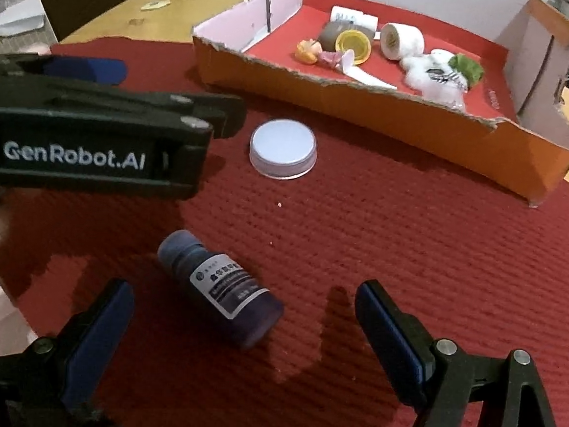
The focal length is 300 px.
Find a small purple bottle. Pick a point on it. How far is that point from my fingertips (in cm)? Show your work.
Where the fingertips would meet: pixel (245, 283), depth ≈ 12.9 cm
Small purple bottle: pixel (229, 297), depth ≈ 10.9 cm
Ahead = object depth − fingertip depth = 10.9 − 12.9 = -2.0 cm
Right of the fingertips ≈ -0.6 cm
Down from the fingertips ≈ 0.0 cm
Total distance = √(ahead² + right² + down²) = √((-2.0)² + (-0.6)² + 0.0²) = 2.1 cm
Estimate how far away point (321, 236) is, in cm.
14.6
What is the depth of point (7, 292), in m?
0.142
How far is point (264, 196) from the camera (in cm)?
16.4
